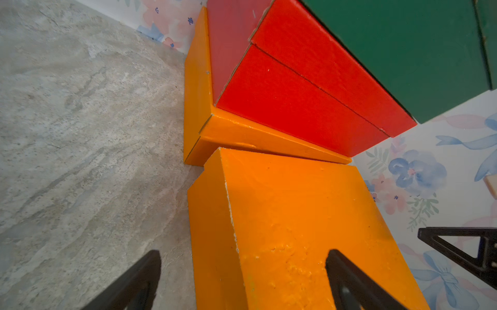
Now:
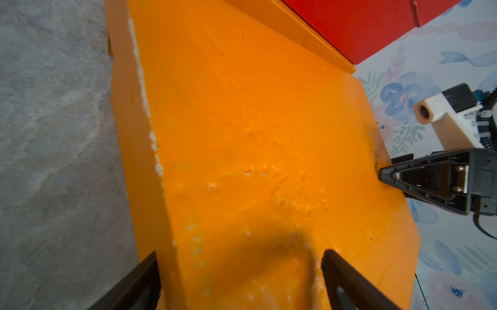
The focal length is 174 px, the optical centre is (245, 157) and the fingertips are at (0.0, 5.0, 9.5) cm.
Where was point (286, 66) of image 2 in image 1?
[292, 176]
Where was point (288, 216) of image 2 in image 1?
[296, 277]
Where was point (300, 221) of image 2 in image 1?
[305, 282]
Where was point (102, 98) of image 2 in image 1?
[178, 191]
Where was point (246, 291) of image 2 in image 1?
out of view
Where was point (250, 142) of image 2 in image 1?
[274, 232]
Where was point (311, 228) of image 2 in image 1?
[312, 288]
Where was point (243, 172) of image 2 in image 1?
[270, 250]
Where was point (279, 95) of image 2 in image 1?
[287, 198]
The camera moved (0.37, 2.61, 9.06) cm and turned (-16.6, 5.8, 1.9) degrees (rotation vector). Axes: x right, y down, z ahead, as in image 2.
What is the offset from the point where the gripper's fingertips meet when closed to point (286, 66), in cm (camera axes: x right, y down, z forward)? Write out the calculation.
Same point in image 1: (292, 176)
Lens distortion: small, but non-square pixels can throw off triangulation
Estimated depth ≈ 15.3 cm
Right of the camera ≈ 3.6 cm
Down from the camera ≈ -7.5 cm
From the fingertips = (right, down, depth) - fingertips = (3.6, -7.5, 15.3) - (0.0, 5.0, 9.5) = (3.6, -12.5, 5.8) cm
Would the fingertips close on that exact spot? no
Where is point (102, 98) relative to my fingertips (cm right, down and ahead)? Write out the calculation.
Same point in image 1: (178, 191)
Lens distortion: small
Corrected for the turn = (178, 191) rotated by (16.6, -5.8, -1.9) degrees = (158, 143)
Disparity in x = 158 - 102 = 56 px
Pixels from centre = 158 - 245 = -87 px
Depth = (focal length · move right - pixels from centre · move ahead) / disparity = (174 · 0.37 - (-87) · 9.06) / 56 = (64.38 - (-788.22)) / 56 = 852.6 / 56 = 15.2 cm
Right of the camera ≈ -12.4 cm
Down from the camera ≈ -4.9 cm
From the fingertips = (right, down, depth) - fingertips = (-12.4, -4.9, 15.2) - (0.0, 5.0, 9.5) = (-12.4, -9.9, 5.7) cm
Would the fingertips close on that exact spot? no
